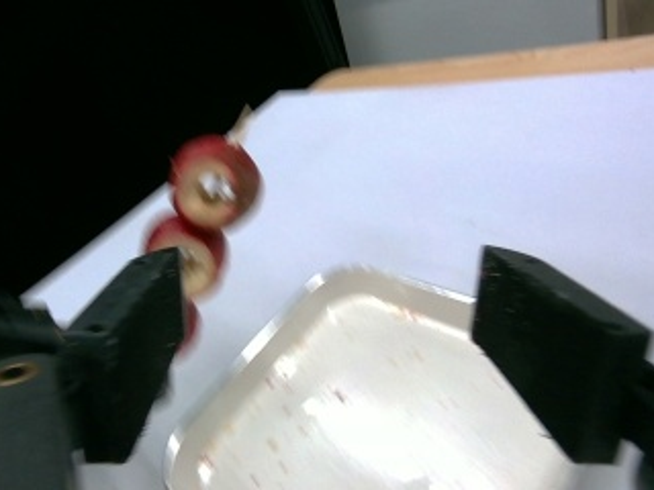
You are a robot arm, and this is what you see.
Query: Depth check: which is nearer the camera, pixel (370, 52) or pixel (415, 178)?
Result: Pixel (415, 178)
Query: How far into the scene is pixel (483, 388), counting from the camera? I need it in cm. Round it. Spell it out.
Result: Nineteen centimetres
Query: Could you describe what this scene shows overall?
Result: A shallow, pale tray with shiny edges and a few reddish specks sits on a white surface, with dark gripper jaws reaching in from both sides. To the left is a row of round red objects with tan centers, partly hidden by one of the jaws. The background is black on the left, with a light wood edge and a gray area at the top.
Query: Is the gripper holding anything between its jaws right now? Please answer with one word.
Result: No
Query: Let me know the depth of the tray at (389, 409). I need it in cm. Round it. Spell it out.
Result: Twenty centimetres
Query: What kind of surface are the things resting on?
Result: They are resting on a plain white, flat surface like a tabletop.
